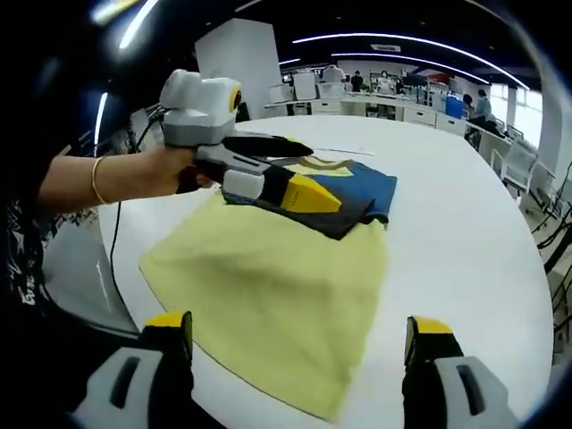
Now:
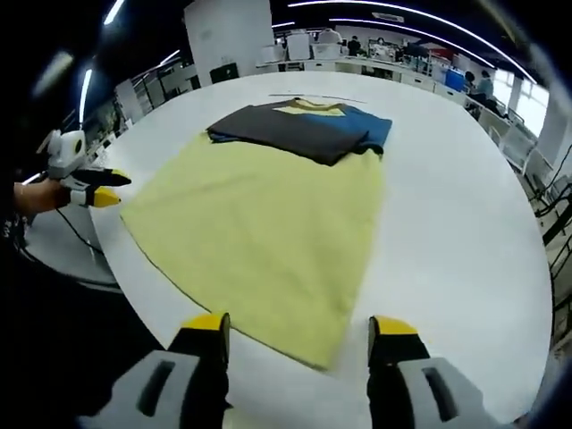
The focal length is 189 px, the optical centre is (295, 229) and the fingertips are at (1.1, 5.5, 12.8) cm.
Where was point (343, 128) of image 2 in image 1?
[351, 193]
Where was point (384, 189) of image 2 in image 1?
[388, 262]
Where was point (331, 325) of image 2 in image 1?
[336, 388]
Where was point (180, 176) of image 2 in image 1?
[197, 239]
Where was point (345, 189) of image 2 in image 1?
[352, 266]
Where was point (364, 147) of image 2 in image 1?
[370, 218]
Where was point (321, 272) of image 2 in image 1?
[329, 347]
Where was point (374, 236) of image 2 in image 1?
[377, 312]
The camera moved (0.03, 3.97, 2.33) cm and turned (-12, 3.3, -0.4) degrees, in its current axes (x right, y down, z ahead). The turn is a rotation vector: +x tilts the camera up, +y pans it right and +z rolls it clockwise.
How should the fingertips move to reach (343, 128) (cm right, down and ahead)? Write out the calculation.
Same point in image 1: (351, 193)
Lens distortion: too large to triangulate
Depth by eye ≈ 26.3 cm
Right of the camera ≈ 7.7 cm
Down from the camera ≈ -16.2 cm
From the fingertips = (right, down, depth) - fingertips = (7.7, -16.2, 26.3) - (1.1, 5.5, 12.8) = (6.6, -21.7, 13.5) cm
Between the fingers? no
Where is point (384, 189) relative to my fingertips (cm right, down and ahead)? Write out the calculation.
Same point in image 1: (388, 262)
Lens distortion: too large to triangulate
Depth by eye ≈ 18.3 cm
Right of the camera ≈ 9.6 cm
Down from the camera ≈ -4.3 cm
From the fingertips = (right, down, depth) - fingertips = (9.6, -4.3, 18.3) - (1.1, 5.5, 12.8) = (8.5, -9.8, 5.5) cm
Between the fingers? no
